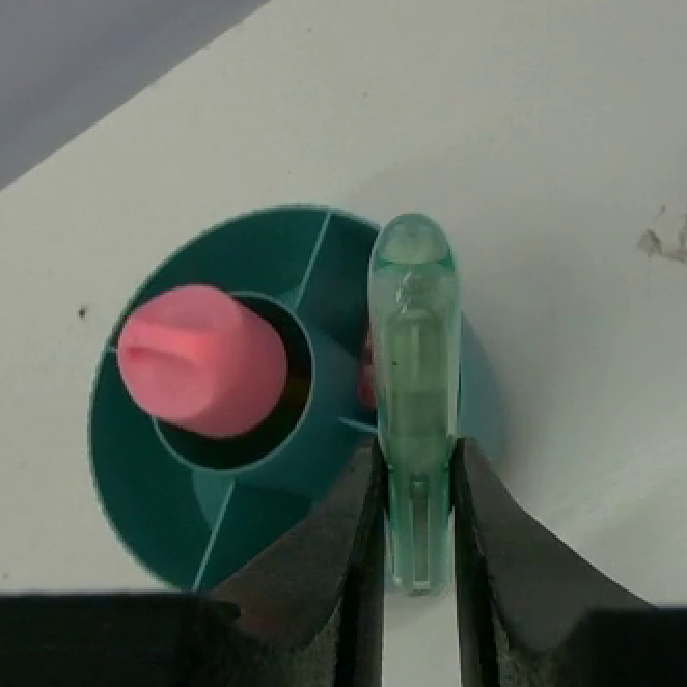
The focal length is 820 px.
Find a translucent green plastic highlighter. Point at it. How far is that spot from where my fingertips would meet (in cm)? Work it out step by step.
Where the fingertips would meet: pixel (421, 443), depth ≈ 14.9 cm
Translucent green plastic highlighter: pixel (409, 279), depth ≈ 11.3 cm
Forward = object depth − fingertip depth = 11.3 − 14.9 = -3.6 cm
Right of the fingertips ≈ -0.1 cm
Down from the fingertips ≈ -2.7 cm
Straight-line distance = √(forward² + right² + down²) = √((-3.6)² + (-0.1)² + (-2.7)²) = 4.5 cm
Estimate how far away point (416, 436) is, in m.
0.13
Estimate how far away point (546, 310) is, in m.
0.37
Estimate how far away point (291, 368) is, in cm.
26.4
